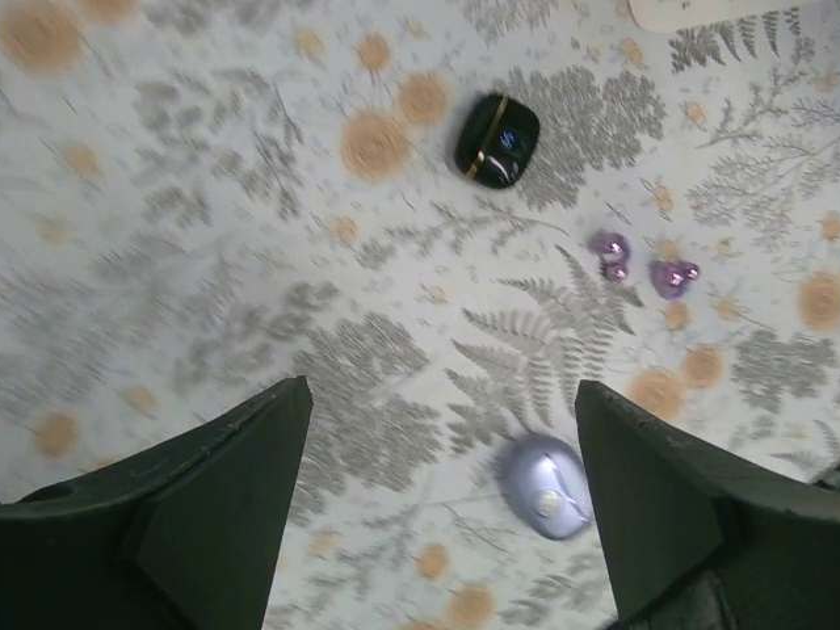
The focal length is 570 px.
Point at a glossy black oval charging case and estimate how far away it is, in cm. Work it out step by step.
Pixel: (496, 143)
Opposite edges: (477, 182), (516, 103)
Span in the image = sqrt((516 - 477)**2 + (182 - 103)**2) = 88 px
True span ~ 5.0 cm
Depth = focal length * true span / span in the image = 570 * 5.0 / 88 = 32.4 cm
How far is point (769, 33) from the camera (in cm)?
38.3
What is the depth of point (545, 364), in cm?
35.4
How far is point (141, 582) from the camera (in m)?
0.070
